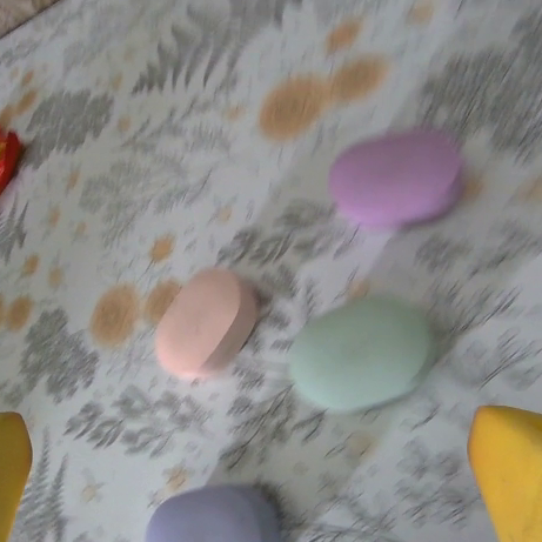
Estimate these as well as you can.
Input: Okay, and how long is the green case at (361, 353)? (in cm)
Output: 6.0 centimeters
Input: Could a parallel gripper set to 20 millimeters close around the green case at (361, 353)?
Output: no
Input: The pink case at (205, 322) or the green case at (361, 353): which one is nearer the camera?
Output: the green case
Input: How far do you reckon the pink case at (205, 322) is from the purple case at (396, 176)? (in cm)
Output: 11.2 centimeters
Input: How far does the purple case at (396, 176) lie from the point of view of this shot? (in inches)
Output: 7.9 inches
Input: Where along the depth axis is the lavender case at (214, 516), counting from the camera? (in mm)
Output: 188 millimeters
